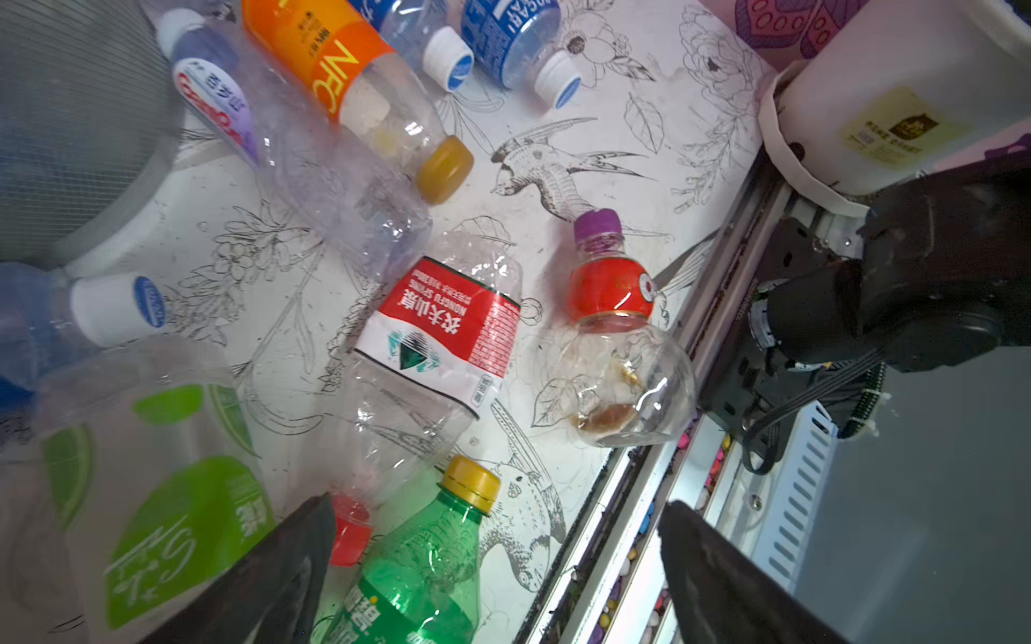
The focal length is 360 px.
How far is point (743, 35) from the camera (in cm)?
43.0
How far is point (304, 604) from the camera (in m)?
0.082
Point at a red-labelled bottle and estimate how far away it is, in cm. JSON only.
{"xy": [447, 329], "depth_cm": 19.8}
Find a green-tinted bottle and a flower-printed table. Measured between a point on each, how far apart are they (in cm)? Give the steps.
Green-tinted bottle: at (414, 562), depth ≈ 16.8 cm
Flower-printed table: at (614, 140), depth ≈ 31.6 cm
Gap in the image plane ≈ 28.8 cm
Depth gap = 31.6 − 16.8 = 14.8 cm
Distance = √(gap in the image plane² + depth gap²) = √(28.8² + 14.8²) = 32.4 cm
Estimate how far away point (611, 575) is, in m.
0.226
